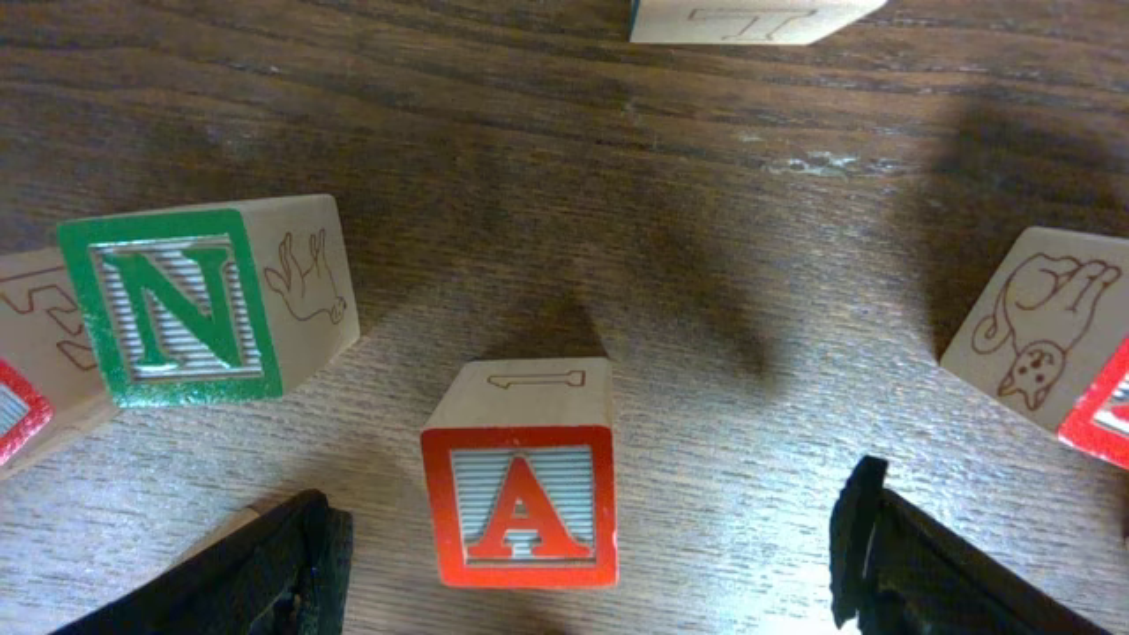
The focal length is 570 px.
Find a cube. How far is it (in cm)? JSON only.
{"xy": [515, 440], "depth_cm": 8.8}
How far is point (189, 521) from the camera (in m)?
0.134
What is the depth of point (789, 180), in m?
0.104
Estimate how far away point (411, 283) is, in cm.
11.4
